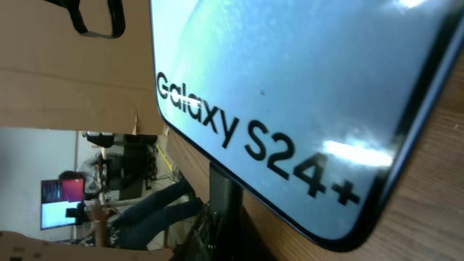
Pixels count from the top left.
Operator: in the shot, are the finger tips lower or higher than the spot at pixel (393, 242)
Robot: higher
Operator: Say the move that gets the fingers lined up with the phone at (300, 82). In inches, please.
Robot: right by 0.5, then up by 2.4
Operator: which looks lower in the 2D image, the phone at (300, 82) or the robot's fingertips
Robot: the robot's fingertips
